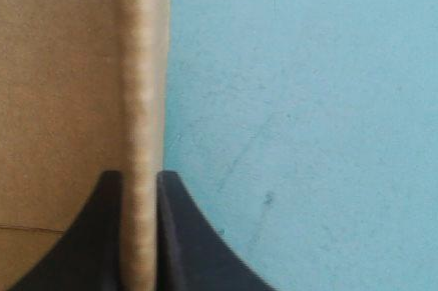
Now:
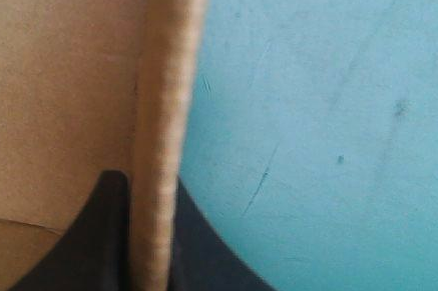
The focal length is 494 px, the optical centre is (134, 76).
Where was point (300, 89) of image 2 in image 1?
[199, 173]
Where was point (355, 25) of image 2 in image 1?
[242, 134]
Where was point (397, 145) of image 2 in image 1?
[266, 226]
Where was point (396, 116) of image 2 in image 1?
[266, 204]
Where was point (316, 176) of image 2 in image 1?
hidden
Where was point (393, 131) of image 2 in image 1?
[264, 215]
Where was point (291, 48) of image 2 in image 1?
[196, 143]
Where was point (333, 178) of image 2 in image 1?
hidden
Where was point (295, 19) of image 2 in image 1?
[201, 124]
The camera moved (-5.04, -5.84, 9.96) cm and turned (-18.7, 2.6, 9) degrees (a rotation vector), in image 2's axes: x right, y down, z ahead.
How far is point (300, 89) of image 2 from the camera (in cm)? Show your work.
In image 1: (199, 173)
Lens distortion: small
With the camera's turn undone = (199, 173) rotated by (18.7, -2.6, -9) degrees = (177, 1)
Parallax in x = 177 - 300 = -123 px
Pixels from centre = 177 - 134 = 43 px
Depth = (focal length * move right - pixels from centre * move ahead) / parallax = (494 * (-5.04) - 43 * 9.96) / (-123) = (-2489.76 - 428.28) / (-123) = -2918.04 / (-123) = 23.7 cm
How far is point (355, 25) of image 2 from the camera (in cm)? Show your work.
In image 1: (242, 134)
Lens distortion: small
With the camera's turn undone = (242, 134) rotated by (18.7, -2.6, -9) degrees = (216, -44)
Parallax in x = 216 - 355 = -139 px
Pixels from centre = 216 - 134 = 82 px
Depth = (focal length * move right - pixels from centre * move ahead) / parallax = (494 * (-5.04) - 82 * 9.96) / (-139) = (-2489.76 - 816.72) / (-139) = -3306.48 / (-139) = 23.8 cm
